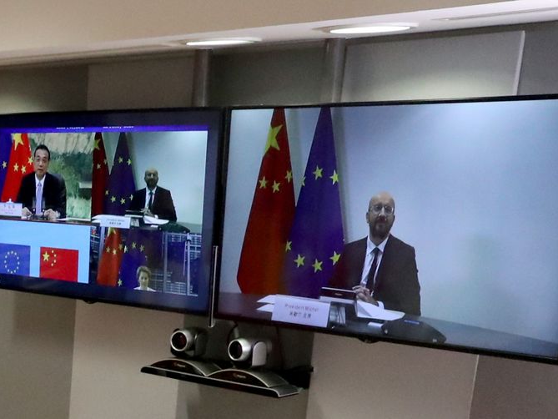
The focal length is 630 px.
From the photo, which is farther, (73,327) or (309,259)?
(73,327)

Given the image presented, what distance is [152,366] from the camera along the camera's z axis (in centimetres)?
250

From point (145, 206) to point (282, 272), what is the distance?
0.69m

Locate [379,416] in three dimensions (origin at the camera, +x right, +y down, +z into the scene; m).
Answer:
(0.37, 0.76, 2.29)

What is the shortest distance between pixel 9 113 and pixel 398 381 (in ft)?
6.94

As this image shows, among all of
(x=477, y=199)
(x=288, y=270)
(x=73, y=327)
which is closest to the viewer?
(x=477, y=199)

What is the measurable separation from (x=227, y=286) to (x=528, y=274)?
1.09 metres

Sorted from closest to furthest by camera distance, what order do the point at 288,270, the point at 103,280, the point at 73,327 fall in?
the point at 288,270 → the point at 103,280 → the point at 73,327

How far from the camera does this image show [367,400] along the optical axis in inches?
90.9

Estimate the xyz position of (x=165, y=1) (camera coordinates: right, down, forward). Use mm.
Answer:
(-410, -752, 2271)

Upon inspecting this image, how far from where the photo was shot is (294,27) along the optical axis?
2101 millimetres

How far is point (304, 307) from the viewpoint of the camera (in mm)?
2217

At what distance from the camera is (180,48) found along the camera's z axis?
2630 mm

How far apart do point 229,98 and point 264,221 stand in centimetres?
69

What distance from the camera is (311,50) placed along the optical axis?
8.16 ft

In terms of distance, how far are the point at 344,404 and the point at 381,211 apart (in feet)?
2.58

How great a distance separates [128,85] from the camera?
3004 millimetres

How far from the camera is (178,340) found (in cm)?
254

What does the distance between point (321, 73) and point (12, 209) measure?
156cm

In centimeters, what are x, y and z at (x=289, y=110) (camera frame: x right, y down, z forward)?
(4, -36, 227)

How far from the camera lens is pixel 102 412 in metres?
3.09

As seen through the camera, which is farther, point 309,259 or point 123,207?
point 123,207
